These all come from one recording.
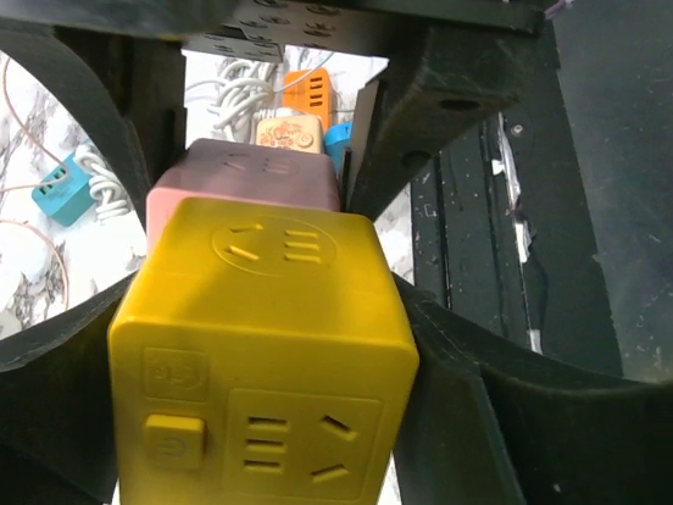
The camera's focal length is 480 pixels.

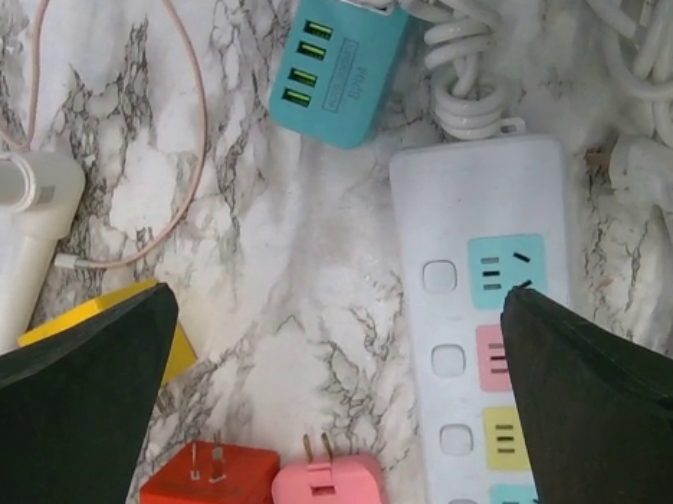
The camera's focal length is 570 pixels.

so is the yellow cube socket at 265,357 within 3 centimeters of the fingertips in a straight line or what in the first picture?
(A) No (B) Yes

A

